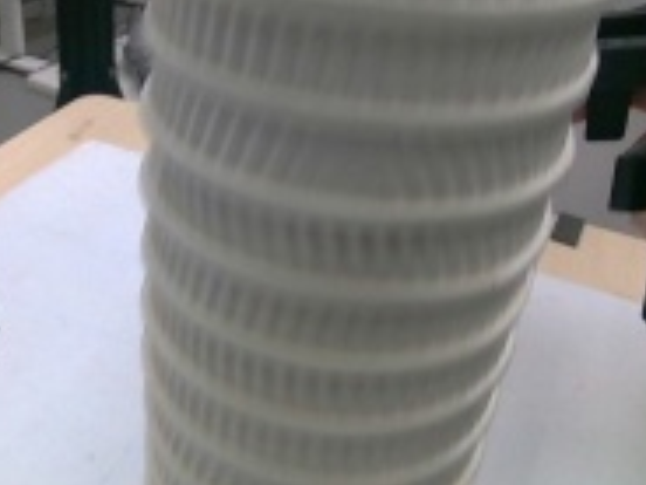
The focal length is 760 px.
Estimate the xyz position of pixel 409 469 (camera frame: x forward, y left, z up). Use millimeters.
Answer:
(149, -15, -42)

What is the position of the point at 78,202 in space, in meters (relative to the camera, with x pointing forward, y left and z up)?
(0.547, 0.181, 0.030)

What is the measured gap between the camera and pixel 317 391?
5.23 inches

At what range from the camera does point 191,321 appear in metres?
0.134

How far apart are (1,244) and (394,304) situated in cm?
43.5

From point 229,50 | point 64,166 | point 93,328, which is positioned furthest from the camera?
point 64,166

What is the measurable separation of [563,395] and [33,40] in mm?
2265

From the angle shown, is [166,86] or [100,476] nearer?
[166,86]

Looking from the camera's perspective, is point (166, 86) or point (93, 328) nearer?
point (166, 86)

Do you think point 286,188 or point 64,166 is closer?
point 286,188

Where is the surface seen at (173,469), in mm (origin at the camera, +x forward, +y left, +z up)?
(161, 32, -47)

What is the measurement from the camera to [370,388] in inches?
5.23

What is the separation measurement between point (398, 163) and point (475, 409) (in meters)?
0.064

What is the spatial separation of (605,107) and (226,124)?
28.5 cm

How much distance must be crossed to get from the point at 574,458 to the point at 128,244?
299 millimetres

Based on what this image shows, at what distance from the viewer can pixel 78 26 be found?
4.453 ft

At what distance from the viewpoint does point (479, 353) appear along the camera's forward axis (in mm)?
140

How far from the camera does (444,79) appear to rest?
0.335 ft

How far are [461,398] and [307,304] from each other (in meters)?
0.041

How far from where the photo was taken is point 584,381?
462 mm

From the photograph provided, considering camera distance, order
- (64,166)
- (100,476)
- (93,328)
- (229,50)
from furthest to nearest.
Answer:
(64,166) → (93,328) → (100,476) → (229,50)

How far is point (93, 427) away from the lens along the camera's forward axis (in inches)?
15.12

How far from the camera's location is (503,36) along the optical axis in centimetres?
10.2
